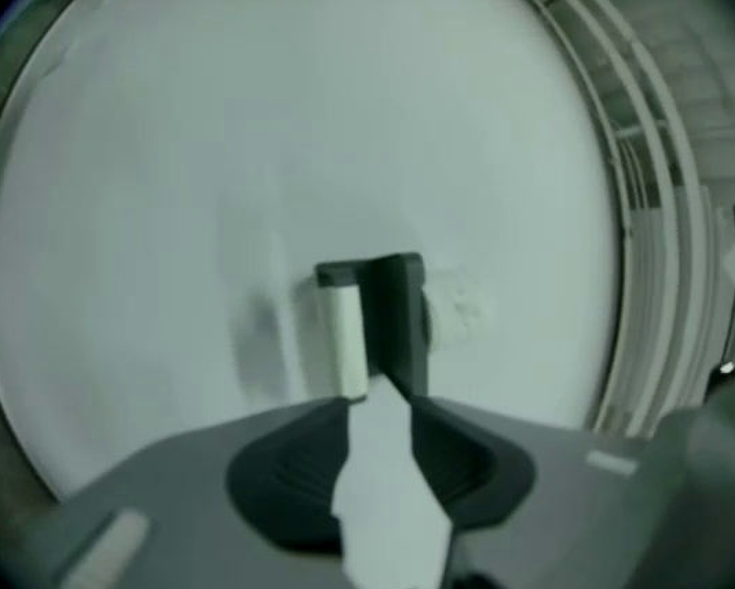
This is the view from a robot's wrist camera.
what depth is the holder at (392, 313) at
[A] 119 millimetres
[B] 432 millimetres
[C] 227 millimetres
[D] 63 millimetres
C
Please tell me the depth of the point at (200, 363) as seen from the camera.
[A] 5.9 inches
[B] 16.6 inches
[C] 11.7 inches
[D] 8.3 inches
D
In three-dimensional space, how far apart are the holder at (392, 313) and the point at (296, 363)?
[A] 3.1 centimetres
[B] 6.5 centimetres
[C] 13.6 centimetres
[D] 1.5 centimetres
C
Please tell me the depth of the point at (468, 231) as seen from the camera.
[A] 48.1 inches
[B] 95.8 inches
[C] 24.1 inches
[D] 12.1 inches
D
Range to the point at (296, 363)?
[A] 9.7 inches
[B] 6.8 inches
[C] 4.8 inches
A
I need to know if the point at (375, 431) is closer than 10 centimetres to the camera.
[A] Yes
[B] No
B
